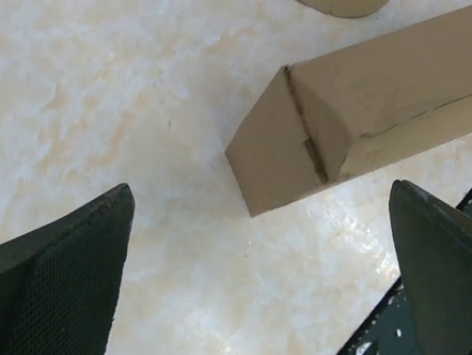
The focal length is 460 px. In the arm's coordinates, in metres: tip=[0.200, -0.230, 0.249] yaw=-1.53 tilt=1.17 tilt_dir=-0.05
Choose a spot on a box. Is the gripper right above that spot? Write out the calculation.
Box: at (361, 106)
Going straight down, the gripper lands at: (203, 241)
Error right in the picture ≈ 0.047 m
Error up in the picture ≈ 0.043 m
Picture right, in the arm's axes = (cos(yaw), sin(yaw)) = (cos(-1.53), sin(-1.53)) = (0.041, -0.999)
Picture up, in the arm's axes = (-sin(yaw), cos(yaw)) = (0.999, 0.041)
Move = error right · picture right + error up · picture up = 0.047 · (0.041, -0.999) + 0.043 · (0.999, 0.041) = (0.045, -0.045) m
Goal = tip + move = (0.200, -0.230) + (0.045, -0.045) = (0.245, -0.275) m
Length of the move = √(0.045² + (-0.045)²) = 0.064 m
Lined up (within 0.02 m)? 0.064 ≥ 0.02, so no
